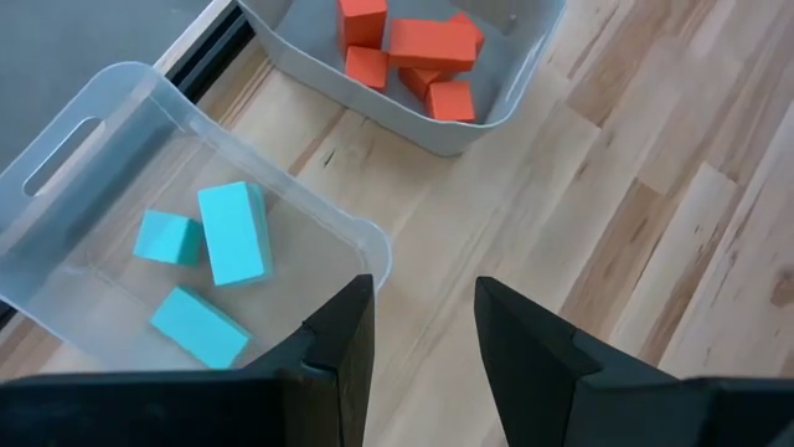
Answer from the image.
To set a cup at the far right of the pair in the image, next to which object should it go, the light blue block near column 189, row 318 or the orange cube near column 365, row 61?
the orange cube
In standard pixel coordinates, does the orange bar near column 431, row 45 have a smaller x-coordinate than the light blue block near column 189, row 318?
no
